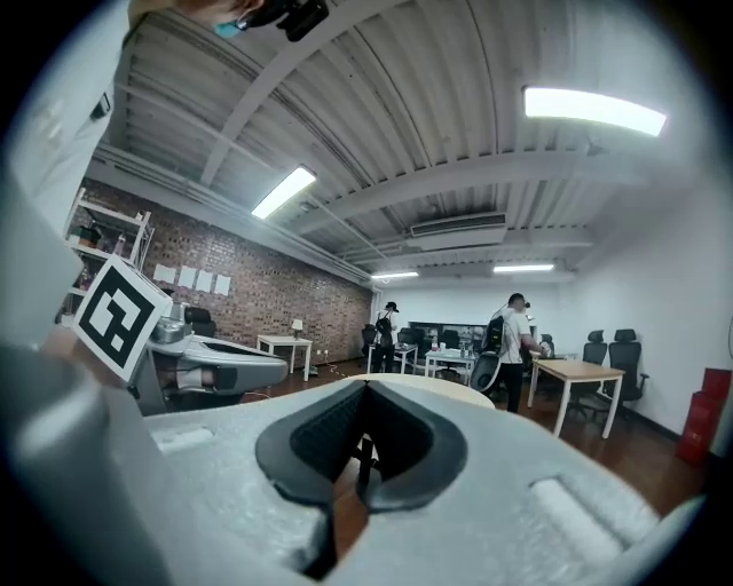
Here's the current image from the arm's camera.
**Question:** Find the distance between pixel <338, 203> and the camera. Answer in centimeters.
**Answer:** Roughly 241.6 cm

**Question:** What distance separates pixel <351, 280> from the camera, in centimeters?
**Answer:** Roughly 490.2 cm

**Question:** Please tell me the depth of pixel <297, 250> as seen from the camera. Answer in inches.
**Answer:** Roughly 131.7 in

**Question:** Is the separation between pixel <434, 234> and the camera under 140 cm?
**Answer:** No

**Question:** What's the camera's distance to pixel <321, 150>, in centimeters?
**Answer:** Roughly 159.8 cm

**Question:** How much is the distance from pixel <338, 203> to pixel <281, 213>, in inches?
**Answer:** Roughly 48.2 in

